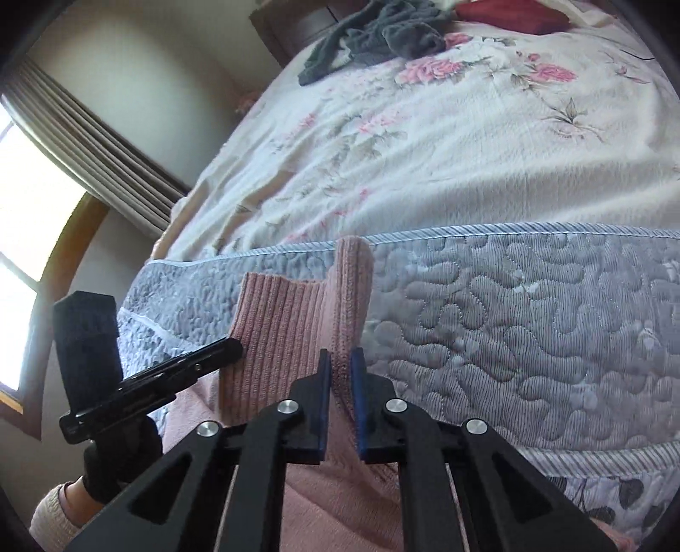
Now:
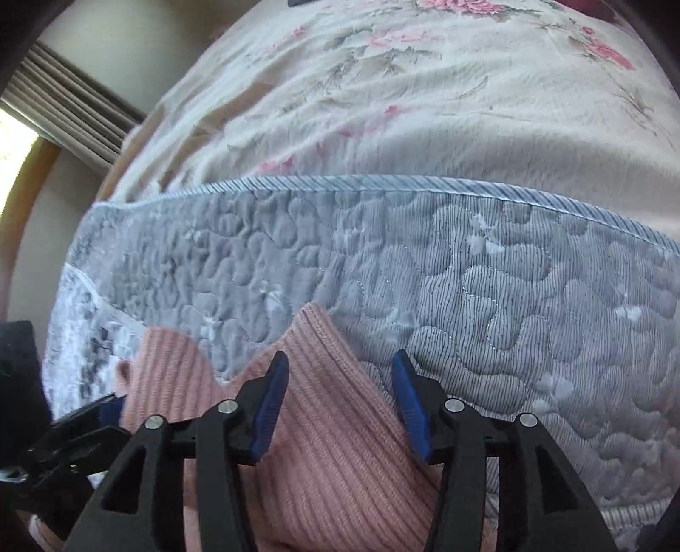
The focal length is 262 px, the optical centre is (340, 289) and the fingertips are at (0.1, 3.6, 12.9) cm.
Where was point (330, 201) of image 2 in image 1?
[331, 256]
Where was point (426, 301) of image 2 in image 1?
[383, 307]
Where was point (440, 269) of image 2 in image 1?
[392, 288]
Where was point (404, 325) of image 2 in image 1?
[371, 322]
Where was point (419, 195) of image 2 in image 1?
[379, 246]
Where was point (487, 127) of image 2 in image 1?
[416, 194]
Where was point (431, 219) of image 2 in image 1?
[386, 259]
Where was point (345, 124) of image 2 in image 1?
[337, 206]
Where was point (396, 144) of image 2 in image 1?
[365, 217]
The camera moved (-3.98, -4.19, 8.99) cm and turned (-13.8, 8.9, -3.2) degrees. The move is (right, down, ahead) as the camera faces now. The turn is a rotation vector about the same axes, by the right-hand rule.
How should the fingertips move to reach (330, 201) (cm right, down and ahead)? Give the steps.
In image 1: (331, 256)
Lens distortion: small
Without the rotation = (331, 256) rotated by (13.8, -8.9, 3.2) degrees = (292, 186)
Parallax in x = 292 - 330 = -38 px
Pixels from centre = 292 - 340 = -48 px
Depth = (focal length * move right - pixels from centre * move ahead) / parallax = (262 * (-3.98) - (-48) * 8.99) / (-38) = (-1042.76 - (-431.52)) / (-38) = -611.24 / (-38) = 16.1 cm
Right of the camera ≈ -0.6 cm
Down from the camera ≈ -5.6 cm
From the fingertips = (right, down, depth) - fingertips = (-0.6, -5.6, 16.1) - (0.1, 3.6, 12.9) = (-0.7, -9.2, 3.2) cm
Between the fingers? no
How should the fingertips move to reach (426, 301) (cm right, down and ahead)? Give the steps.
In image 1: (383, 307)
Lens distortion: small
Without the rotation = (383, 307) rotated by (13.8, -8.9, 3.2) degrees = (343, 245)
Parallax in x = 343 - 426 = -83 px
Pixels from centre = 343 - 340 = 3 px
Depth = (focal length * move right - pixels from centre * move ahead) / parallax = (262 * (-3.98) - 3 * 8.99) / (-83) = (-1042.76 - 26.97) / (-83) = -1069.73 / (-83) = 12.9 cm
Right of the camera ≈ 4.4 cm
Down from the camera ≈ 0.6 cm
From the fingertips = (right, down, depth) - fingertips = (4.4, 0.6, 12.9) - (0.1, 3.6, 12.9) = (4.3, -3.0, 0.0) cm
Between the fingers? no
